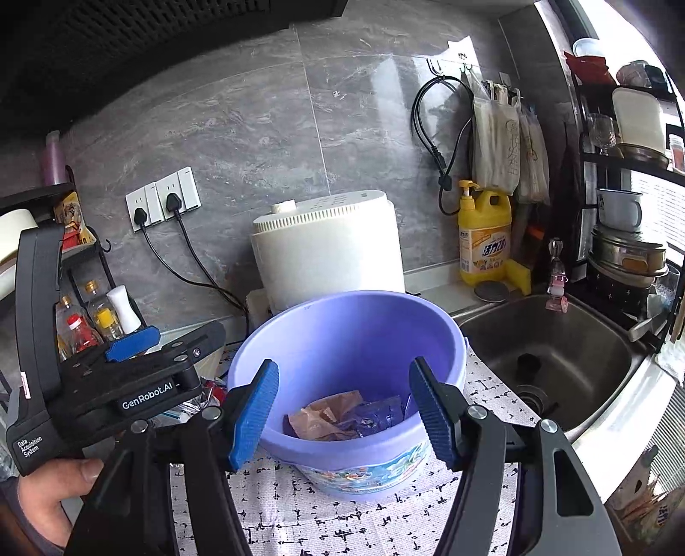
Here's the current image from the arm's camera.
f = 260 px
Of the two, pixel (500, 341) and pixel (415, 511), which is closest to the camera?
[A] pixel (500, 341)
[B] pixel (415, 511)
[B]
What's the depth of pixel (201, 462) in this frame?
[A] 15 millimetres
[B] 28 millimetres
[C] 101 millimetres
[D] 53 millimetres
[D]
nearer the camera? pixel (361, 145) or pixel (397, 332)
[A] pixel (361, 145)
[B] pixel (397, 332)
[B]
